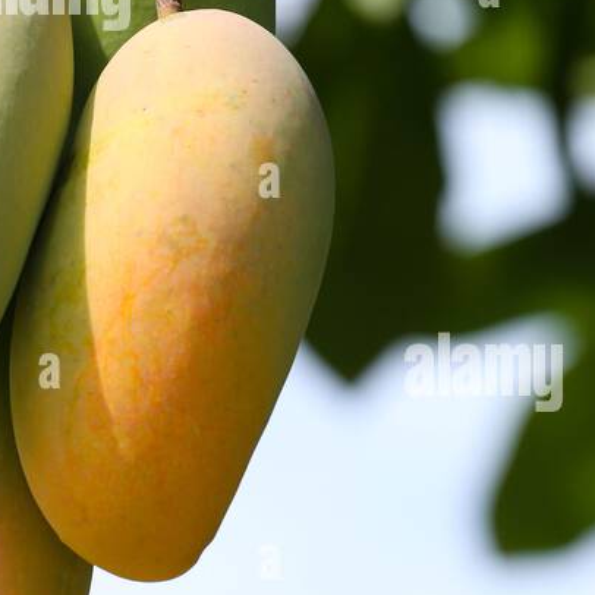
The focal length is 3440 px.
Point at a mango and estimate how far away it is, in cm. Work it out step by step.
Pixel: (172, 289)
Edge pixels: (101, 566), (232, 16)
Apparent size = sqrt((232 - 101)^2 + (566 - 16)^2) = 565 px
Real size ≈ 12.4 cm
Distance from the camera = focal length * real size / apparent size = 3440 * 12.4 / 565 = 75.5 cm
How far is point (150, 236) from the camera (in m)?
0.749
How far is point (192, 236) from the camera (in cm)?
74.8
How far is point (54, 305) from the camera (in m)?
0.763
